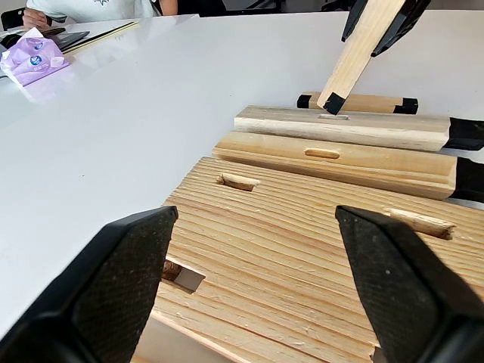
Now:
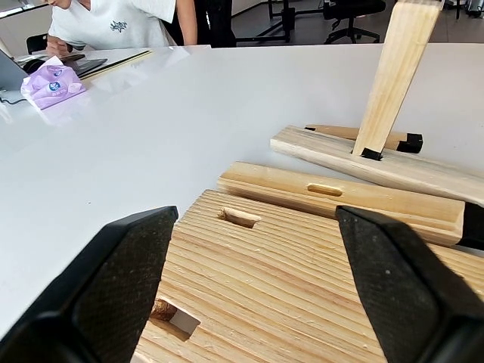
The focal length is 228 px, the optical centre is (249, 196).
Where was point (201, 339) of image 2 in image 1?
[207, 291]
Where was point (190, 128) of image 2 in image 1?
[182, 99]
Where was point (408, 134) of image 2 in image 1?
[404, 99]
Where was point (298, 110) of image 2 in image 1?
[293, 79]
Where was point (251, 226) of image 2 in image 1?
[250, 189]
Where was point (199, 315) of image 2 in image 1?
[204, 271]
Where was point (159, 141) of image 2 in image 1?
[151, 113]
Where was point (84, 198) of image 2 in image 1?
[77, 171]
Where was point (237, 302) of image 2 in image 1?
[240, 257]
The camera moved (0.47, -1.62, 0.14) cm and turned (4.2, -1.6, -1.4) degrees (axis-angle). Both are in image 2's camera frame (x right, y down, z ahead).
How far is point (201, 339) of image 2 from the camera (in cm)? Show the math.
Same point in image 1: (207, 291)
Lens distortion: small
With the camera's turn undone = (207, 291) rotated by (-4.2, 1.6, 1.4) degrees = (210, 310)
Disparity in y = 310 − 339 = -29 px
Pixels from centre = 310 − 196 = 114 px
Depth = (focal length × move down − pixels from centre × move ahead) / disparity = (228 × (-1.62) − 114 × 0.14) / (-29) = (-369.36 − 15.96) / (-29) = -385.32 / (-29) = 13.3 cm
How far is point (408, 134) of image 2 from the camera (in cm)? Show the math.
Same point in image 1: (404, 99)
Lens distortion: small
With the camera's turn undone = (404, 99) rotated by (-4.2, 1.6, 1.4) degrees = (411, 120)
Disparity in y = 120 − 134 = -14 px
Pixels from centre = 120 − 196 = -76 px
Depth = (focal length × move down − pixels from centre × move ahead) / disparity = (228 × (-1.62) − (-76) × 0.14) / (-14) = (-369.36 − (-10.64)) / (-14) = -358.72 / (-14) = 25.6 cm
